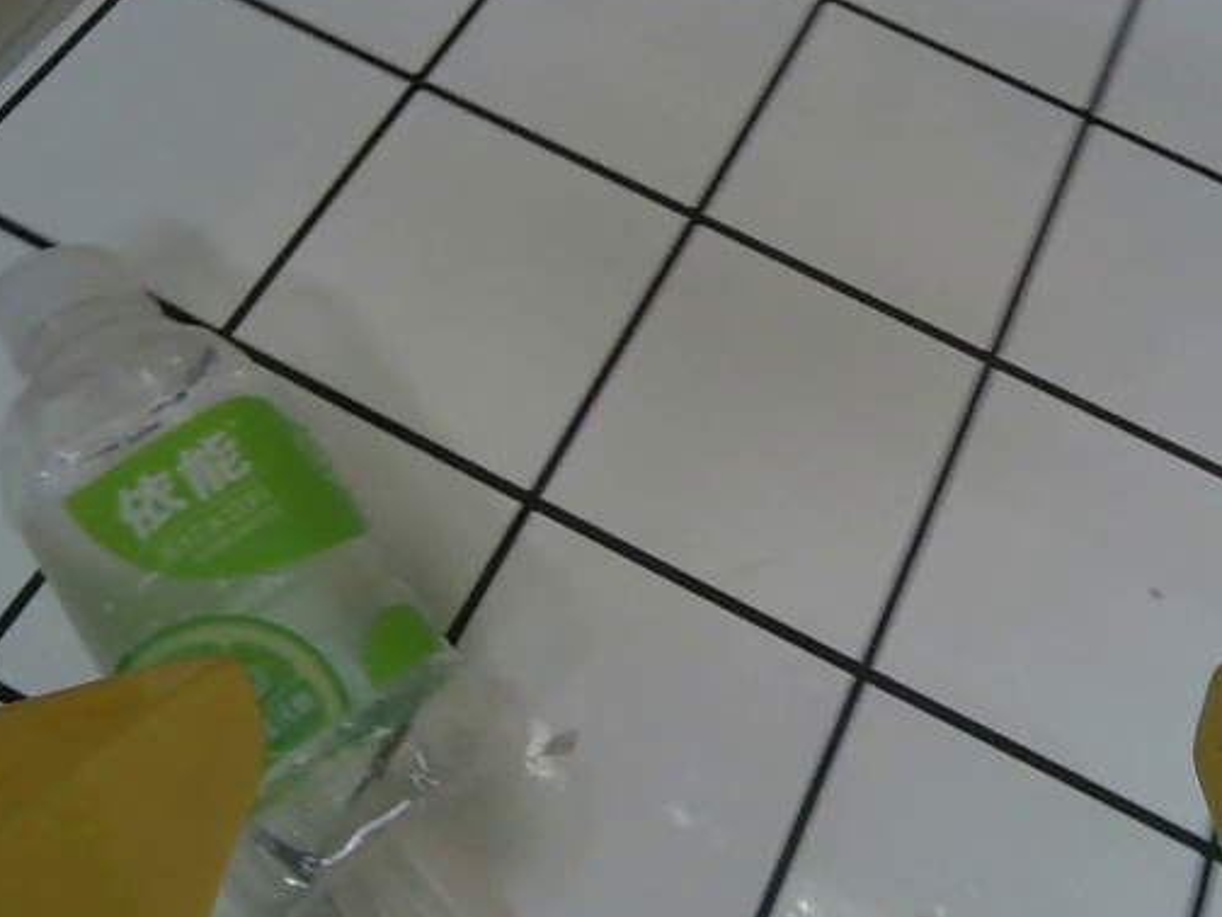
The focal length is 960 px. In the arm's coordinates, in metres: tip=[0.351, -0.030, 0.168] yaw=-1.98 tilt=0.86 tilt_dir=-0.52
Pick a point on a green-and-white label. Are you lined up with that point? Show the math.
Green-and-white label: at (231, 493)
Going straight down, the gripper lands at: (641, 734)
Gap right in the picture ≈ -0.089 m
Gap up in the picture ≈ 0.045 m
Picture right, in the arm's axes = (cos(yaw), sin(yaw)) = (cos(-1.98), sin(-1.98)) = (-0.398, -0.917)
Picture up, in the arm's axes = (-sin(yaw), cos(yaw)) = (0.917, -0.398)
Move = gap right · picture right + gap up · picture up = -0.089 · (-0.398, -0.917) + 0.045 · (0.917, -0.398) = (0.077, 0.064) m
Target = tip + move = (0.351, -0.030) + (0.077, 0.064) = (0.428, 0.034) m
Distance to move = √(0.077² + 0.064²) = 0.100 m
Lined up (within 0.02 m)? 0.100 ≥ 0.02, so no
